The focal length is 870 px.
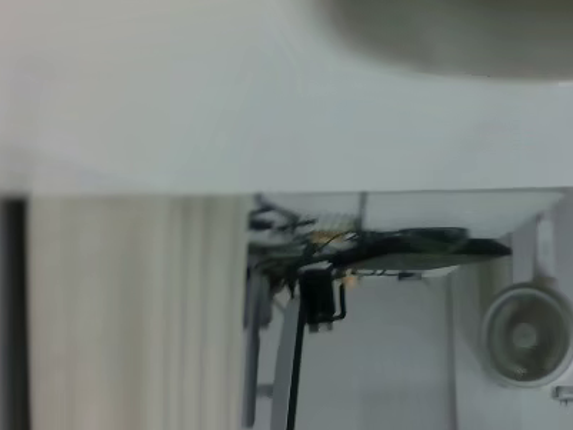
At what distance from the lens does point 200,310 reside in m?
0.743

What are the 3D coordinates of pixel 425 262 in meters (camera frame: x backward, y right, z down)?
(-1.618, 0.260, 0.089)

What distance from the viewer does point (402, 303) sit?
94.03 inches

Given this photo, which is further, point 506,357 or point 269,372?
point 506,357

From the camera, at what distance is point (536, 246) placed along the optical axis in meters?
2.165

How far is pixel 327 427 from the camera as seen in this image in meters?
2.370

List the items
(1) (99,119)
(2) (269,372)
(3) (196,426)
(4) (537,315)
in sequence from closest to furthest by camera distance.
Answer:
(1) (99,119) → (3) (196,426) → (2) (269,372) → (4) (537,315)

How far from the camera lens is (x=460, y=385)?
2370mm

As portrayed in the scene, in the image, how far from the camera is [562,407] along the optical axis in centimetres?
235.2

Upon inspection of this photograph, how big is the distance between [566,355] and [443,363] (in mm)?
350

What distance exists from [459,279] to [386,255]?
0.917 metres

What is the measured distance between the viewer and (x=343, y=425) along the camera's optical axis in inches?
93.36

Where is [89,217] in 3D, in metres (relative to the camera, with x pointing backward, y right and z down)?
(-0.709, -0.157, 0.003)

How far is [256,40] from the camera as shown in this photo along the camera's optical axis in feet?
1.231

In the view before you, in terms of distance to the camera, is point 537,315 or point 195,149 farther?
point 537,315

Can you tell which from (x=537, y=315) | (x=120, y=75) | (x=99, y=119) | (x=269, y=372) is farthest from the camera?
(x=537, y=315)

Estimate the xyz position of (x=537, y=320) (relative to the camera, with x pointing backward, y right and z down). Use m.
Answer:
(-2.222, 0.654, 0.275)

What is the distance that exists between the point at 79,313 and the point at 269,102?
320 mm

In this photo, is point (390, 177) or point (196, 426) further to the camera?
point (196, 426)

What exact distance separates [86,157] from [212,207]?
0.178 meters

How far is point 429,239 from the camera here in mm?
1485

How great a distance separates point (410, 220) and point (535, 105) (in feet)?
2.760

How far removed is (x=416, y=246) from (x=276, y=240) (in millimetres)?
243
